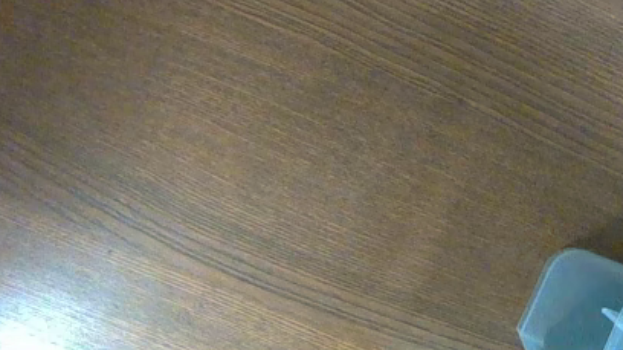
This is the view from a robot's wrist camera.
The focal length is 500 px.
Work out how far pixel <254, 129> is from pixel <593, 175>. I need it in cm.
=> 22.3 cm
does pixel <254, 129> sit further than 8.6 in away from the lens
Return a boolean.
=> true
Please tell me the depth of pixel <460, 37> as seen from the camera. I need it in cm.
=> 30.9 cm
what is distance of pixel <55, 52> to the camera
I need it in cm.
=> 34.1 cm
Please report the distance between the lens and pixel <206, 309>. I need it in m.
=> 0.345 m
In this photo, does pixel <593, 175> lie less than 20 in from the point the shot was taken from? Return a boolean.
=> true
